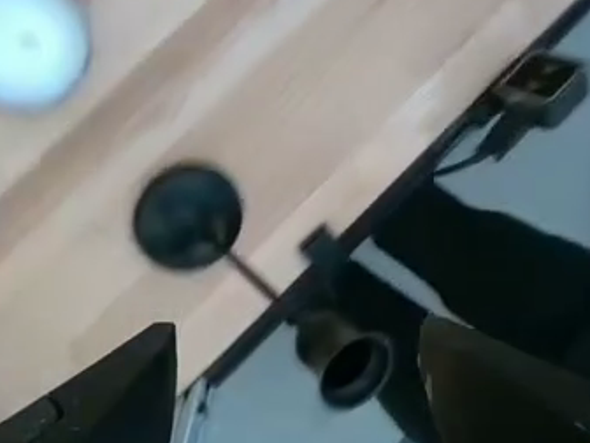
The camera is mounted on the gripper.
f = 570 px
In terms of depth, which comes first from the camera: pixel (366, 203) or pixel (95, 220)?
[A] pixel (95, 220) [B] pixel (366, 203)
[A] pixel (95, 220)
Give the depth of pixel (28, 187) relative to the camera.
[A] 492mm [B] 286mm
[B] 286mm
How far back from the lens is pixel (278, 239)?
[A] 388mm [B] 630mm
[A] 388mm
Find the distance between pixel (562, 403) and pixel (306, 46).
[A] 302mm [B] 500mm [C] 829mm
[A] 302mm
What is the distance between the camera and pixel (306, 46)?
[A] 168mm [B] 345mm [C] 117mm [D] 241mm
[B] 345mm
Let me know the depth of pixel (562, 403).
[A] 73mm [B] 110mm
[A] 73mm
